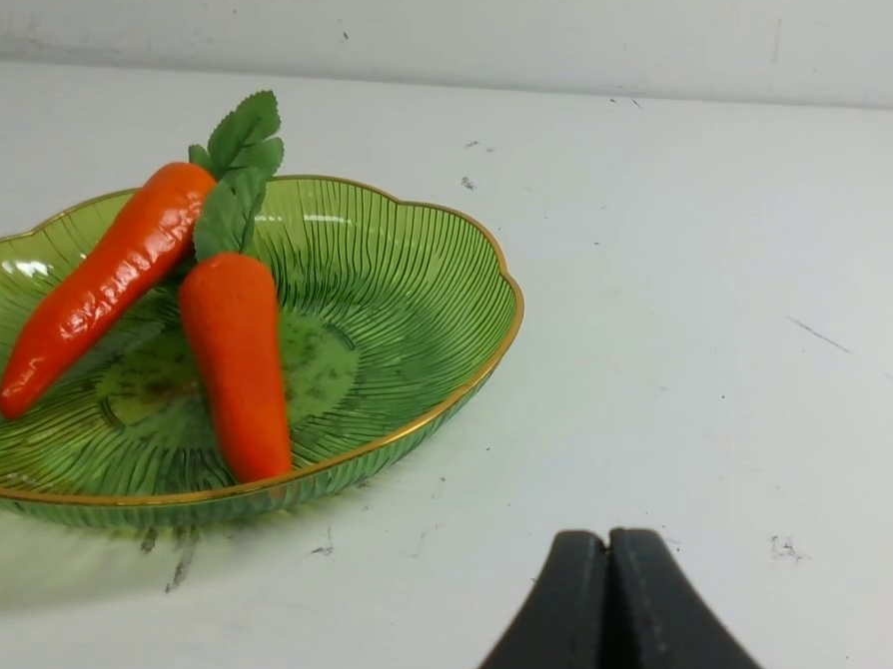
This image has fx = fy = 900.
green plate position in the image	(399, 277)
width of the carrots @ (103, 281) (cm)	3
